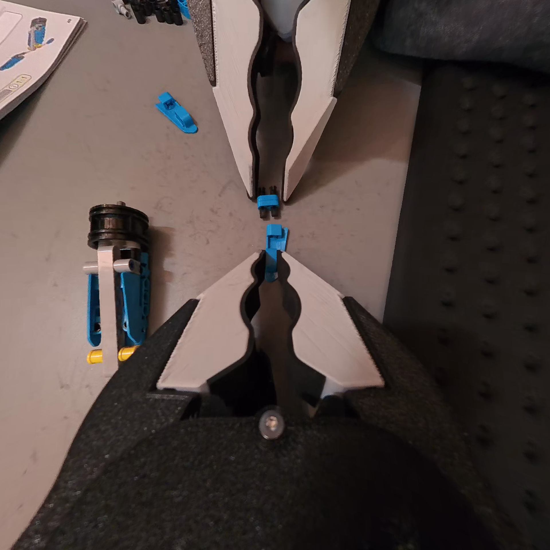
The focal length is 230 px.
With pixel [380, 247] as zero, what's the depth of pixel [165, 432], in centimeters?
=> -11.2 cm
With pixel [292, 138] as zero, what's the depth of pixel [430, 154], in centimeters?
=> 2.4 cm
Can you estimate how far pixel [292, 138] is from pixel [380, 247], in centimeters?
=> 9.3 cm
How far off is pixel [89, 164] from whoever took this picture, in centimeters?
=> 16.9 cm
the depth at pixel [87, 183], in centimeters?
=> 16.5 cm
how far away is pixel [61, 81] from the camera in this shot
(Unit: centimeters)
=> 18.7 cm
